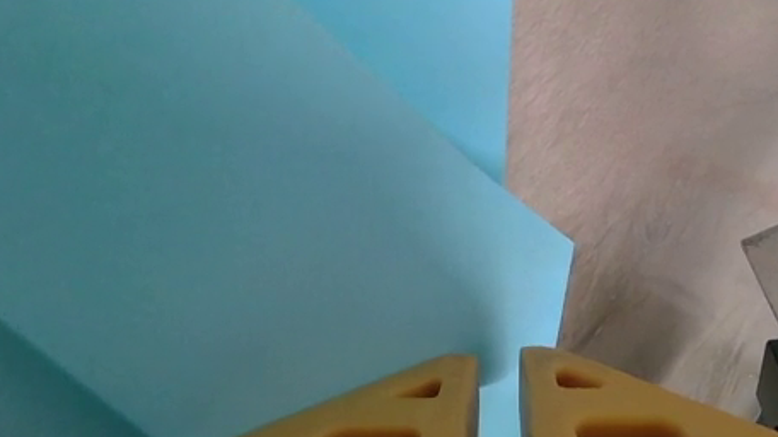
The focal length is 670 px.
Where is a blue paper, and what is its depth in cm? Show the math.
Pixel: (200, 210)
Opposite edges: (12, 331), (299, 8)
Size in pixels = √((299 − 12)² + (331 − 8)²) = 432 px
Real size ≈ 3.8 cm
Distance = focal length × real size / size in pixels = 670 × 3.8 / 432 = 5.9 cm
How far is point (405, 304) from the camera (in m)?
0.088
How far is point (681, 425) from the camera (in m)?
0.069
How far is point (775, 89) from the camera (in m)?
0.213
